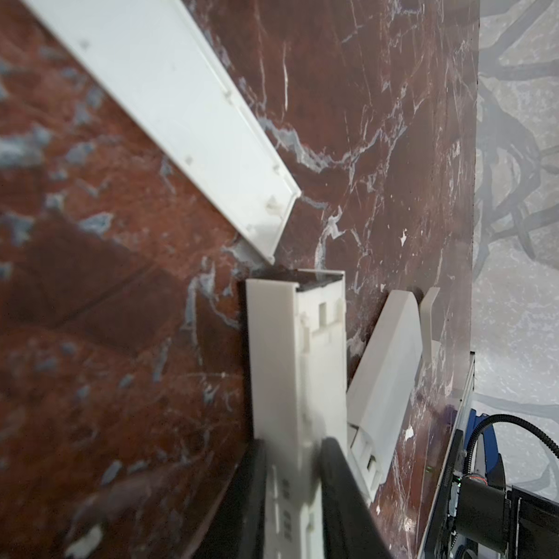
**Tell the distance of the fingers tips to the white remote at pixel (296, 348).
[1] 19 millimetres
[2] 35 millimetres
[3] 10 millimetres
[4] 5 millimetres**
2

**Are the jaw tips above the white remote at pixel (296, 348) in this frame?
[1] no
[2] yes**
1

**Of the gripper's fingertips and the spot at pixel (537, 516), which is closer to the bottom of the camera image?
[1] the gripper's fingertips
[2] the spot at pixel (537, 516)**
2

